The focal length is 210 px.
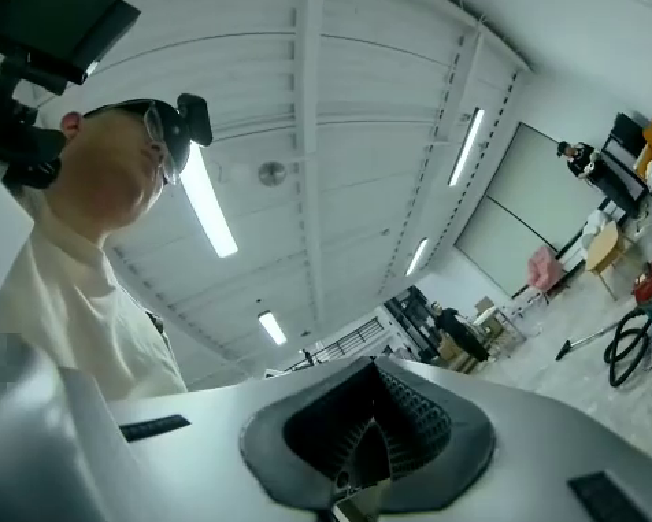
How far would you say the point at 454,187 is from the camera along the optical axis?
3.51 meters

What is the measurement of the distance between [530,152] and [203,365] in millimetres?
7179

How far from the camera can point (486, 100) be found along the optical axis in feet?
7.06

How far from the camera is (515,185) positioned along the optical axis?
9.679 feet

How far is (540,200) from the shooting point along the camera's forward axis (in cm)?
257.7

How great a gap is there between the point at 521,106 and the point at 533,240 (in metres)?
2.73

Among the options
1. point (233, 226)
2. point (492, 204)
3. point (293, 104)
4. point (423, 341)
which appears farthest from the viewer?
point (423, 341)

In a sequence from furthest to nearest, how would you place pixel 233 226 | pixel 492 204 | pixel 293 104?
pixel 492 204 > pixel 233 226 > pixel 293 104

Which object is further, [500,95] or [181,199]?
[500,95]

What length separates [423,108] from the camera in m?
1.93

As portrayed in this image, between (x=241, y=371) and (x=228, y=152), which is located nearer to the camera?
(x=228, y=152)

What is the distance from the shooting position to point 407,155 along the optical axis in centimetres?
238.7

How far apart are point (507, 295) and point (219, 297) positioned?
590.3 centimetres

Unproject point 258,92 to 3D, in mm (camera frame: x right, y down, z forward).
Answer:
(-555, -1232, 1290)

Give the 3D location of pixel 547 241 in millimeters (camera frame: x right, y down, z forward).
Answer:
(4354, -386, 2678)

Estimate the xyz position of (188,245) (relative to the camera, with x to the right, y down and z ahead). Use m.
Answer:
(-1.367, -0.143, 1.931)

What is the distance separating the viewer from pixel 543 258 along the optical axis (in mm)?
2652

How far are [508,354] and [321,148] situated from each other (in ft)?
13.26

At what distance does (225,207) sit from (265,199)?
377 mm

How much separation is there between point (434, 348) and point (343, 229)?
6472 millimetres

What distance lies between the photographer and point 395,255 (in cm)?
420.8

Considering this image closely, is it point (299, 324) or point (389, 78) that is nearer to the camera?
point (389, 78)

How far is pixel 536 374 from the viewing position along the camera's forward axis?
1317 millimetres
